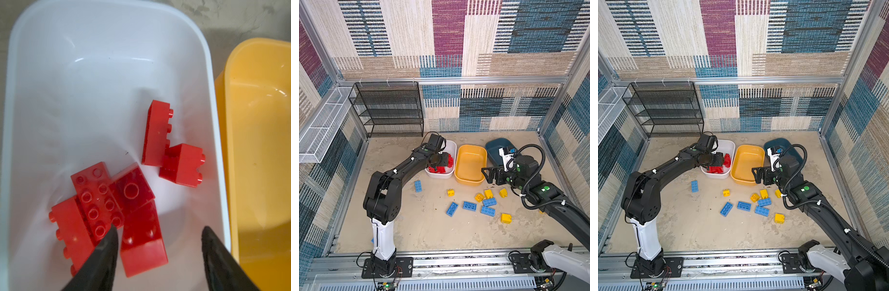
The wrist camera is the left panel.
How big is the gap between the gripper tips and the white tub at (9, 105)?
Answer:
I'd put it at 13.0 cm.
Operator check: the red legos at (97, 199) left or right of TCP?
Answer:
Left!
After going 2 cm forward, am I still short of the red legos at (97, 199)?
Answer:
Yes.
